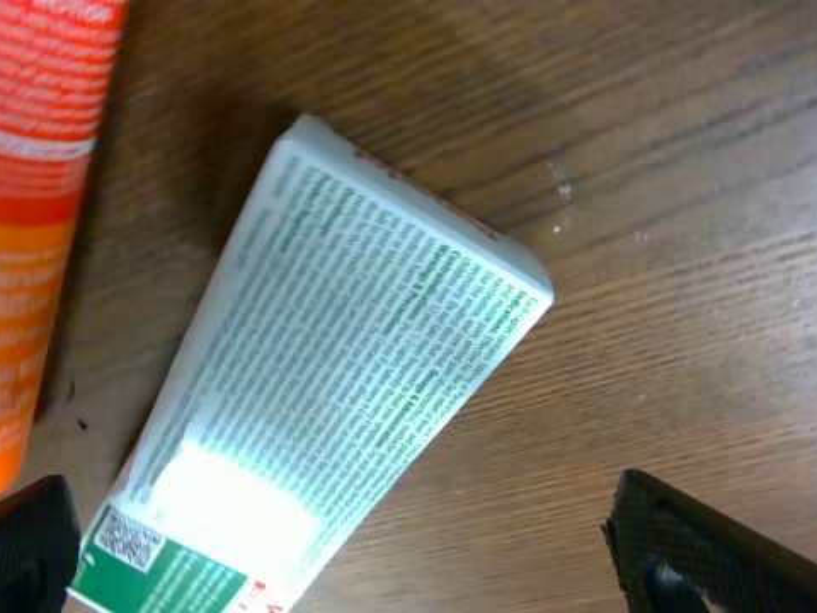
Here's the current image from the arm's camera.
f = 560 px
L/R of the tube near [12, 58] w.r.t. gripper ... left
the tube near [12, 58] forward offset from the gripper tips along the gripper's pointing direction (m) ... 0.016
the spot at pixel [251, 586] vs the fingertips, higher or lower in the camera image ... lower
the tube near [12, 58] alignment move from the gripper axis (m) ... left 0.048, up 0.070
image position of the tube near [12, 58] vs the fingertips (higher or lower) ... higher
